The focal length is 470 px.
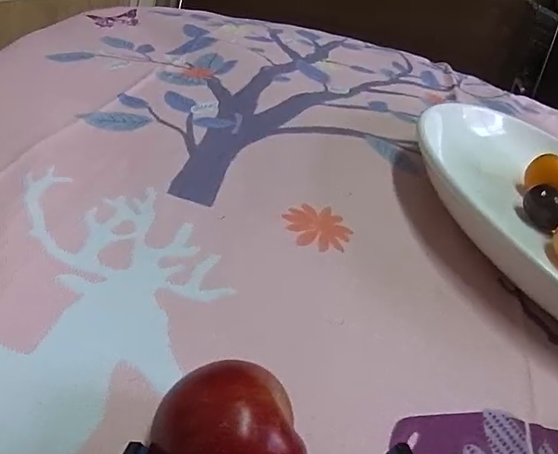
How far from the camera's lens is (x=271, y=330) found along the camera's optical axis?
16.5cm

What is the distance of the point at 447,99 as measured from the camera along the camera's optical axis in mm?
443

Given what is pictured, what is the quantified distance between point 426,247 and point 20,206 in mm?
191

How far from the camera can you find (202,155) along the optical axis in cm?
25.3

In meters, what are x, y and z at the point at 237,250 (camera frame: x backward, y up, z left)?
(-0.196, -0.010, 0.017)

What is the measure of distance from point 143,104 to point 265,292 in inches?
7.07

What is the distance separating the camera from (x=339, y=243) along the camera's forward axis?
21.4 cm

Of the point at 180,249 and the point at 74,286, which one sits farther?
the point at 180,249

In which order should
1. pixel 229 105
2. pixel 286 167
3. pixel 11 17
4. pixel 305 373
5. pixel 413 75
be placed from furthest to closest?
pixel 11 17 → pixel 413 75 → pixel 229 105 → pixel 286 167 → pixel 305 373

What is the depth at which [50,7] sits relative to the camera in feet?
3.223

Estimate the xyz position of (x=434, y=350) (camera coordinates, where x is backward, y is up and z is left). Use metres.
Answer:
(-0.173, -0.047, -0.062)

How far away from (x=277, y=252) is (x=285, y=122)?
0.133m

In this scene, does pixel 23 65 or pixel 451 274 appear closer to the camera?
pixel 451 274

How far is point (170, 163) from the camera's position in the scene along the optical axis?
24.2cm

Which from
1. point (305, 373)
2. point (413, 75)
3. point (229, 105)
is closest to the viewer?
point (305, 373)

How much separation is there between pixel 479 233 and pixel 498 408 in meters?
0.082

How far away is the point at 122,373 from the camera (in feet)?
0.448

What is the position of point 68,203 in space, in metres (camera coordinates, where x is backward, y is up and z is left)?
(-0.195, 0.014, 0.093)

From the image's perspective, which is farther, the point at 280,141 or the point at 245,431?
the point at 280,141

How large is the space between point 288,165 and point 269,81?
0.130 m

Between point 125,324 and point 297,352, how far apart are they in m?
0.060

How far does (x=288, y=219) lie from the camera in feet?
0.721

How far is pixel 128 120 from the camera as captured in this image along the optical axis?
273mm
